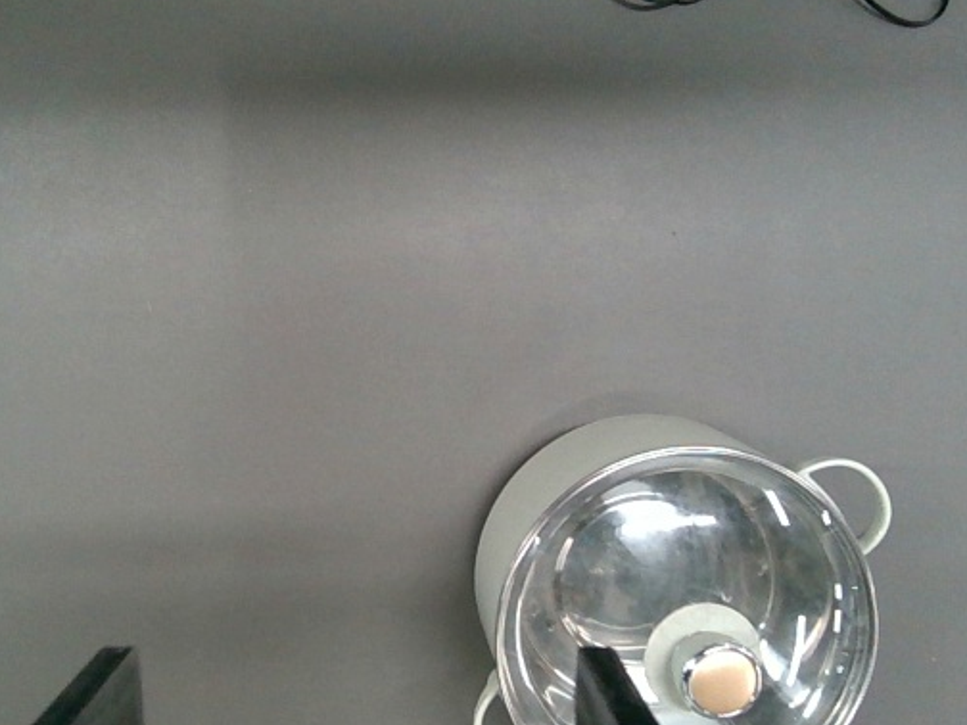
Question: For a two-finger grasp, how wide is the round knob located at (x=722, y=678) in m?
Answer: 0.045 meters

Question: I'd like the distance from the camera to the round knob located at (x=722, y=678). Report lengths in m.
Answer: 0.406 meters

